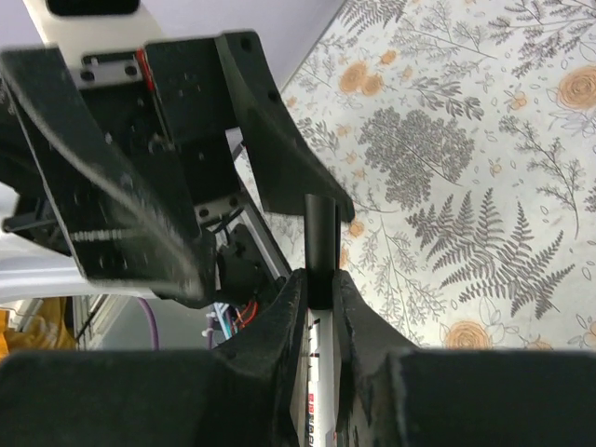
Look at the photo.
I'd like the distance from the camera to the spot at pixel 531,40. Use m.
Approx. 0.365 metres.
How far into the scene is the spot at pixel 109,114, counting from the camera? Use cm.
Approx. 19.8 centimetres.
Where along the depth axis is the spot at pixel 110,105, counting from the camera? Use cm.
Approx. 19.9 centimetres.
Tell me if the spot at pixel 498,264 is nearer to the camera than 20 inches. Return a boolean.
True
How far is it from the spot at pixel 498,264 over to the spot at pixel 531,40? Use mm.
Approx. 216 millimetres.
